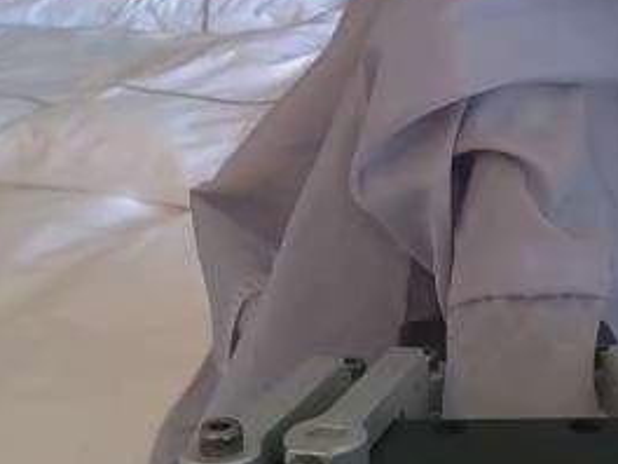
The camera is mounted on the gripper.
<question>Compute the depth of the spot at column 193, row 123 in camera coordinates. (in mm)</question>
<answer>1115 mm</answer>
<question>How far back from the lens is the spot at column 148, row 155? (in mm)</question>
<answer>1083 mm</answer>
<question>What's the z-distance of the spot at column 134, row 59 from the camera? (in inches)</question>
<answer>55.5 in</answer>
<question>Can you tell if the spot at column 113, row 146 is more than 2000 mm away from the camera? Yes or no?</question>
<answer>No</answer>
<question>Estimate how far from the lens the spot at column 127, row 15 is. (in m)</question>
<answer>1.797 m</answer>
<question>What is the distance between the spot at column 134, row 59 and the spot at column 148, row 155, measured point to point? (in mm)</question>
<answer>376 mm</answer>
